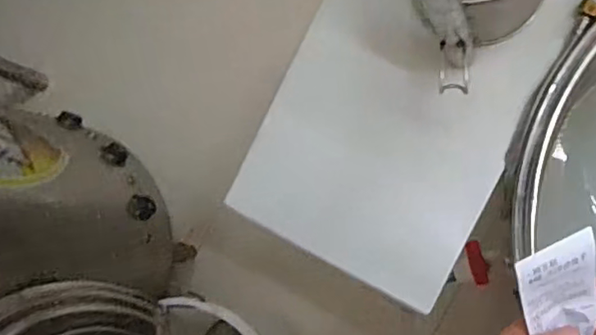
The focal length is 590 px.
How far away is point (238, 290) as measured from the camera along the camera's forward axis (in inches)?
58.93

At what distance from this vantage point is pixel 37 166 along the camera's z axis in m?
1.148

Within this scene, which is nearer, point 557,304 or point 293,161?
point 557,304

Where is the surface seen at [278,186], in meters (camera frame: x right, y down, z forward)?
(-0.016, 0.021, 0.627)

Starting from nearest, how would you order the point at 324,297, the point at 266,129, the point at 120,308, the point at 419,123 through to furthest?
the point at 419,123, the point at 266,129, the point at 120,308, the point at 324,297

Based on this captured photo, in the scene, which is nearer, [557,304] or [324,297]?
[557,304]

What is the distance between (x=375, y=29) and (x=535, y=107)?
0.170 metres

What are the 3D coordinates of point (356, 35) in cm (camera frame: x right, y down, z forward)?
(6.1, -12.6, 59.4)

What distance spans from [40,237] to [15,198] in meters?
0.092

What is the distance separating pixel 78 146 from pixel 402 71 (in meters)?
0.885

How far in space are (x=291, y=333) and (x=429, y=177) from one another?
99.4 centimetres

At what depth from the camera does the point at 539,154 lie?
498mm

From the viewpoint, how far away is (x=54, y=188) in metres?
1.198

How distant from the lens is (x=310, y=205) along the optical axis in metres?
0.615

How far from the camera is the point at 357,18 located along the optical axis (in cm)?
59.2

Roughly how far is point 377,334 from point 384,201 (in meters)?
0.881

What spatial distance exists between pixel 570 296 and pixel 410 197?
9.33 inches

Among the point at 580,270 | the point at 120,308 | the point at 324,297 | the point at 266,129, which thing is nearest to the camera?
the point at 580,270

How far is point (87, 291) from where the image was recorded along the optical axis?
3.663ft

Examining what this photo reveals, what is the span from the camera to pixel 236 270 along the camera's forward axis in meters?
1.496

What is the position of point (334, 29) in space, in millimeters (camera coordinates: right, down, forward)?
(40, -133, 604)

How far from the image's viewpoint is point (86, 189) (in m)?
1.277

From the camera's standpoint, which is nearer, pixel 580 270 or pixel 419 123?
pixel 580 270
